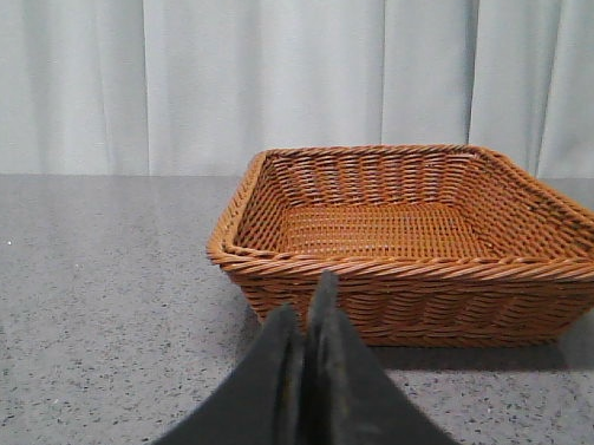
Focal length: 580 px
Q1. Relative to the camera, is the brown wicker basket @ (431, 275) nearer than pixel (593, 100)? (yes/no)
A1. Yes.

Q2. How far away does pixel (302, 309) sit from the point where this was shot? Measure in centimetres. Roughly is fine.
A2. Approximately 31 centimetres.

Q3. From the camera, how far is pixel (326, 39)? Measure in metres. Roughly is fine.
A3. Close to 0.74 metres.

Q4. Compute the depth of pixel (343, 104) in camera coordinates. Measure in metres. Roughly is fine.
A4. Approximately 0.76 metres.

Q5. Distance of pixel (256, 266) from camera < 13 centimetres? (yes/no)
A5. No.

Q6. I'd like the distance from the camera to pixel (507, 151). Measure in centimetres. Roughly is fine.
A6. It's roughly 77 centimetres from the lens.

